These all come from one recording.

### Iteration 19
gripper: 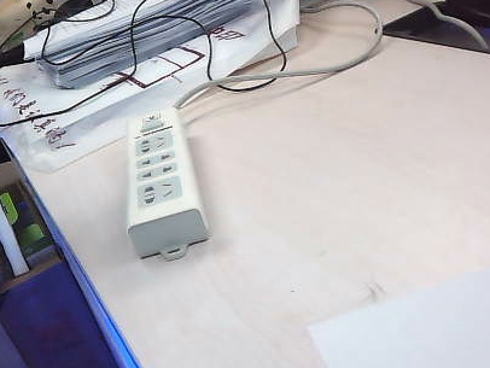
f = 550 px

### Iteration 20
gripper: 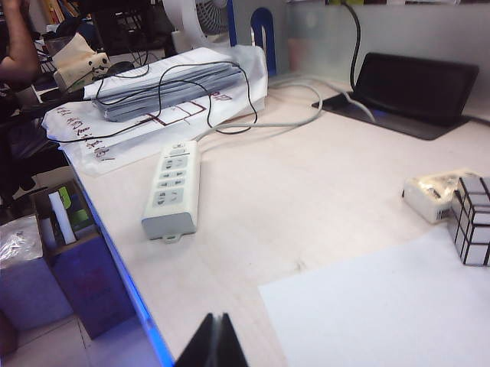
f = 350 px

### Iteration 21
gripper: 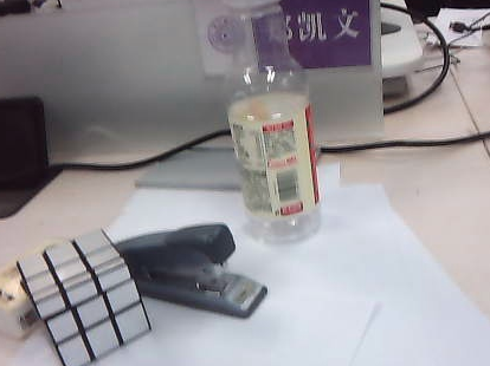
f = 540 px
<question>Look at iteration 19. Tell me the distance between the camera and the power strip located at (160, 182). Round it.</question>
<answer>0.43 m, roughly.</answer>
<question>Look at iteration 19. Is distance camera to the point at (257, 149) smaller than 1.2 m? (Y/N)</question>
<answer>Y.</answer>
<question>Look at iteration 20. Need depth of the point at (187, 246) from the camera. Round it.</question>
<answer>Around 0.38 m.</answer>
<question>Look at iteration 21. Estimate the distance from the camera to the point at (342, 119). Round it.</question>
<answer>Somewhere near 0.59 m.</answer>
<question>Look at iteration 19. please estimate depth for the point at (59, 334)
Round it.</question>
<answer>It's 1.20 m away.</answer>
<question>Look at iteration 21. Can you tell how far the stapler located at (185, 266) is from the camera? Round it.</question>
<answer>That's 0.37 m.</answer>
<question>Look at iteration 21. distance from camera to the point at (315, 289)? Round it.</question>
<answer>I'd say 0.38 m.</answer>
